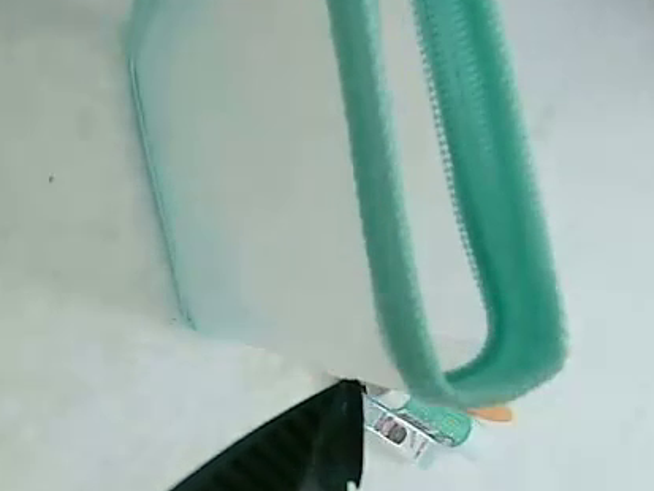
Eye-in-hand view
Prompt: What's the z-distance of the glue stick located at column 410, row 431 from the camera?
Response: The glue stick located at column 410, row 431 sits about 332 millimeters away.

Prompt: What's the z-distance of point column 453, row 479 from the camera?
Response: Point column 453, row 479 sits about 366 millimeters away.

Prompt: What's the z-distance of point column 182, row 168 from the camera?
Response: Point column 182, row 168 sits about 299 millimeters away.

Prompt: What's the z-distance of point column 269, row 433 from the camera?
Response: Point column 269, row 433 sits about 118 millimeters away.

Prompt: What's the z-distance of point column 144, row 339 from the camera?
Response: Point column 144, row 339 sits about 298 millimeters away.

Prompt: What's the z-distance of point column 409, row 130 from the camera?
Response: Point column 409, row 130 sits about 352 millimeters away.

